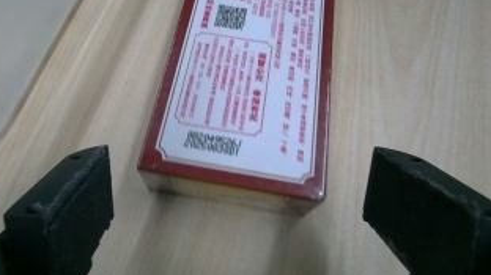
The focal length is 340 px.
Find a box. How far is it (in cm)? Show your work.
Position in the image: (235, 146)
Edge pixels: (162, 77), (330, 85)
Size in pixels = sqrt((330 - 162)^2 + (85 - 77)^2) = 168 px
Actual size ≈ 5.8 cm
Distance from the camera = focal length * actual size / size in pixels = 340 * 5.8 / 168 = 11.7 cm
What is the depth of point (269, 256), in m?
0.121
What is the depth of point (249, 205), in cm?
12.4
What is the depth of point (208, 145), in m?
0.110
